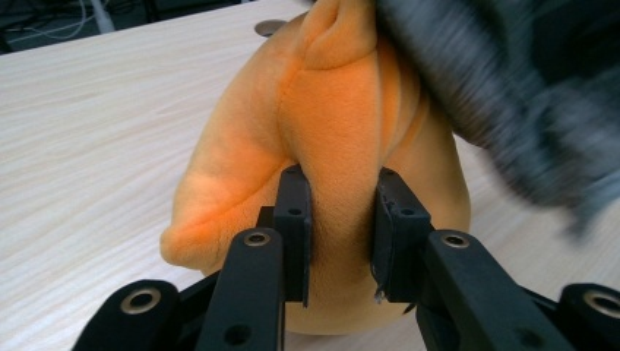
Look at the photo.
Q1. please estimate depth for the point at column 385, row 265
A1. 8.1 cm

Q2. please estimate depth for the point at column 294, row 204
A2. 8.1 cm

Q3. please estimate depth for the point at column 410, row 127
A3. 11.5 cm

